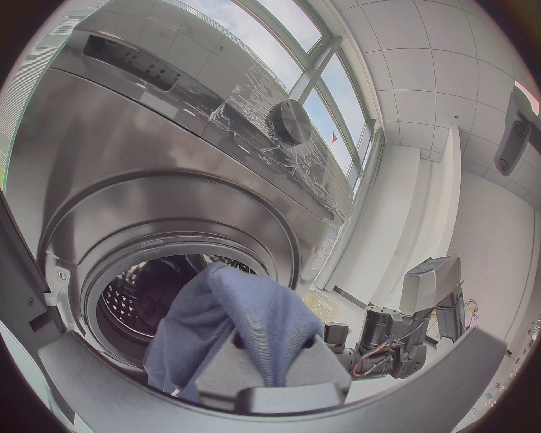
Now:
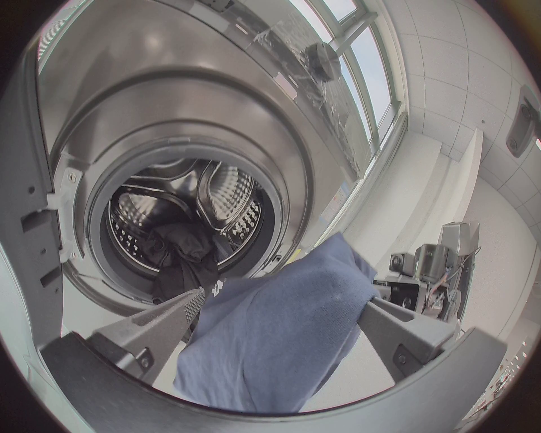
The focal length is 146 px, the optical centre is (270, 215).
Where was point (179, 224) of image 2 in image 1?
[171, 286]
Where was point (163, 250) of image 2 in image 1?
[158, 313]
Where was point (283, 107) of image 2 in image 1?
[253, 186]
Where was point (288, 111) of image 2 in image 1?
[259, 189]
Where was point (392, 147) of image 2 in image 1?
[374, 165]
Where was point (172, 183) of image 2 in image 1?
hidden
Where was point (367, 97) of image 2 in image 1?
[343, 124]
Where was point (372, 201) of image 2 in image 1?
[364, 221]
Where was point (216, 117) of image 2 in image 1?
[185, 212]
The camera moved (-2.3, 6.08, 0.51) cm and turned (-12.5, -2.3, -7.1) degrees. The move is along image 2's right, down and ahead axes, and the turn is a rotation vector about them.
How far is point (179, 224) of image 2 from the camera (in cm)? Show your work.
Match in image 1: (171, 286)
Lens distortion: too large to triangulate
Estimated depth ≈ 37.1 cm
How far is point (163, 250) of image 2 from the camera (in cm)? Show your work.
Match in image 1: (158, 313)
Lens distortion: too large to triangulate
Estimated depth ≈ 32.8 cm
